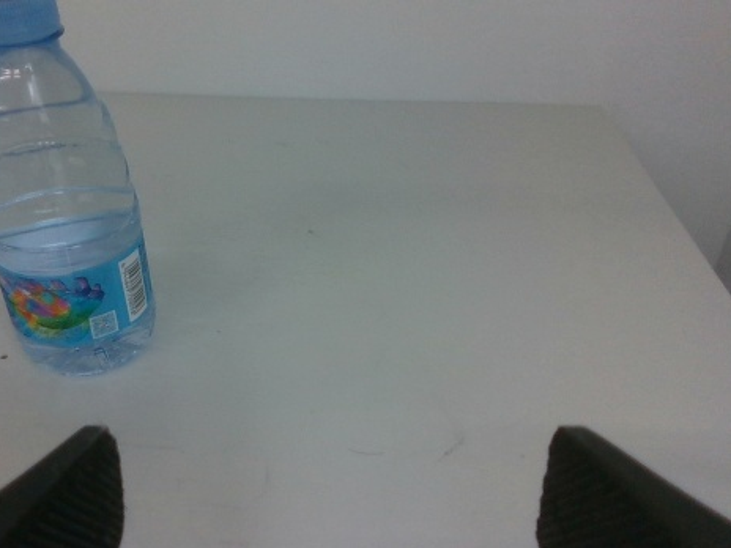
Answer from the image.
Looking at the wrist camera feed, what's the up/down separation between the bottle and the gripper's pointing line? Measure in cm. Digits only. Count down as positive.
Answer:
-0.7
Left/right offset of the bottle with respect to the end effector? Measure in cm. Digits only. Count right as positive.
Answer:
-10.3
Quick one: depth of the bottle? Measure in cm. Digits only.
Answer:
28.2
